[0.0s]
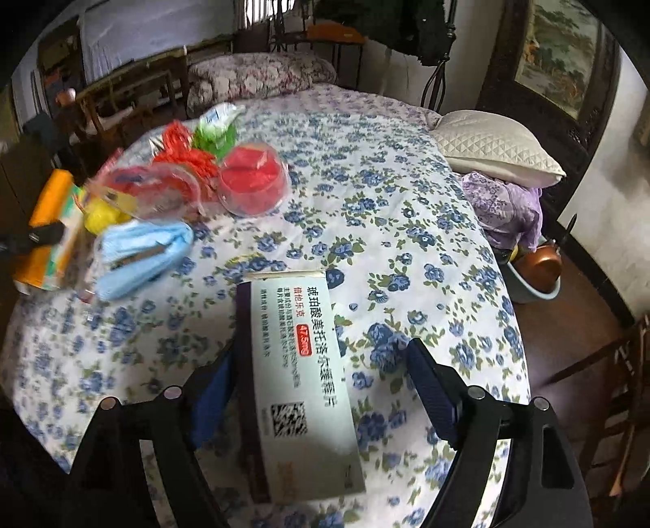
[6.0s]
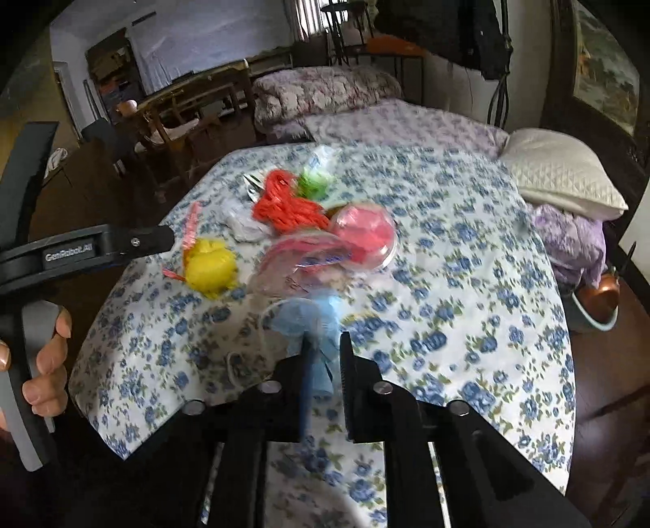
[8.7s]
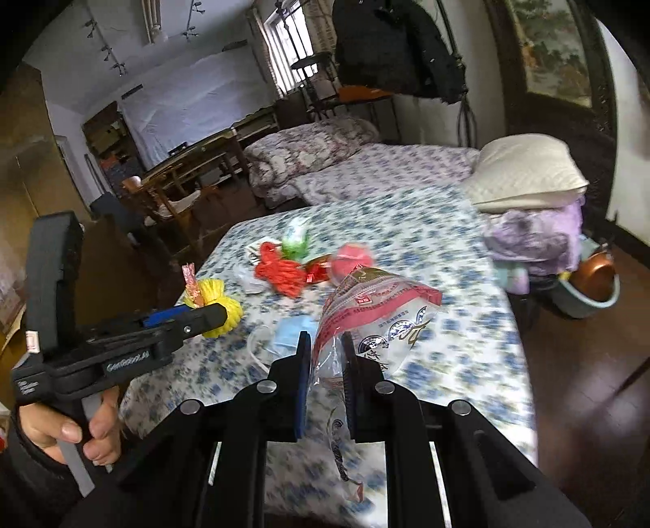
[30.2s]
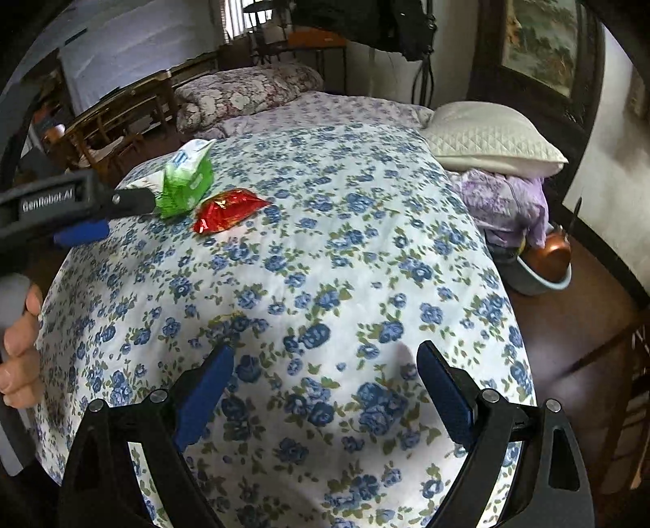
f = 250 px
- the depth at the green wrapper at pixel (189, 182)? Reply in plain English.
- Roughly 17.5 cm.
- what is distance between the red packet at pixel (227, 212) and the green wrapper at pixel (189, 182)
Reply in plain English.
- Roughly 4.7 cm in a straight line.
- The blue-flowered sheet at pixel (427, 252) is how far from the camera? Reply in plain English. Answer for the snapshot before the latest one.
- It's 29.8 cm away.
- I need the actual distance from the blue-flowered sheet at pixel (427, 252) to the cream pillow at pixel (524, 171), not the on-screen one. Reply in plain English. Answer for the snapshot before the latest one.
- About 40.6 cm.
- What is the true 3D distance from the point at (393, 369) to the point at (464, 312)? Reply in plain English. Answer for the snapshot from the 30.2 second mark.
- I get 5.9 cm.
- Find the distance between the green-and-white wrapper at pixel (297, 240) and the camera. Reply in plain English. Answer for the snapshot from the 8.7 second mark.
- Estimated at 30.9 cm.
